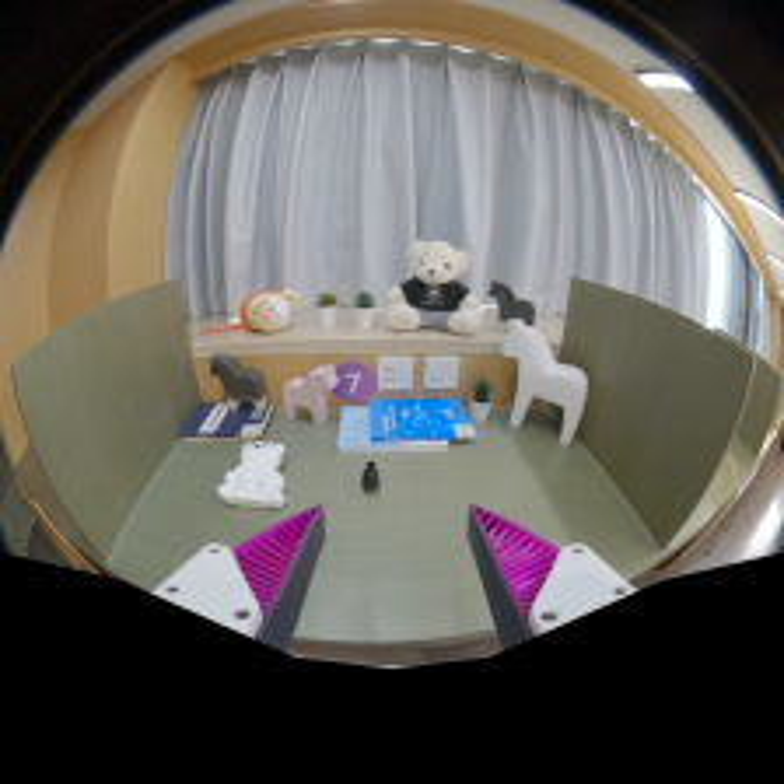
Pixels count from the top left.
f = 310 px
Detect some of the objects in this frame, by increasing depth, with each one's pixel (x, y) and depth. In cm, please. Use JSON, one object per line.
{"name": "white teddy bear", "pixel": [260, 481], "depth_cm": 50.2}
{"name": "small black bottle", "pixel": [369, 477], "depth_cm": 53.4}
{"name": "white bear-shaped object", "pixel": [267, 453], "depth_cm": 54.7}
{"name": "white horse figurine", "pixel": [540, 376], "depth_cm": 65.6}
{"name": "black horse figurine", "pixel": [239, 383], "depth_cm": 68.7}
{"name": "blue book", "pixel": [243, 421], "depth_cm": 69.0}
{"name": "pink horse figurine", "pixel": [309, 393], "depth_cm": 70.8}
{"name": "blue book", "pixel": [390, 418], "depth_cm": 73.3}
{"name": "orange and white plush toy", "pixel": [267, 309], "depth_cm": 73.4}
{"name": "small potted plant", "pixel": [481, 404], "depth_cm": 75.0}
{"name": "white teddy bear", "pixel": [435, 295], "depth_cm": 76.9}
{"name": "white wall socket", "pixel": [393, 372], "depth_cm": 77.2}
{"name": "white wall socket", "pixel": [439, 372], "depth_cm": 77.8}
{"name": "purple round sign", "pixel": [358, 383], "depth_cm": 78.1}
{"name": "black horse figurine", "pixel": [509, 306], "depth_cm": 78.3}
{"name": "small potted plant", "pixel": [365, 302], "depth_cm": 78.8}
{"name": "small potted plant", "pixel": [327, 302], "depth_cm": 82.4}

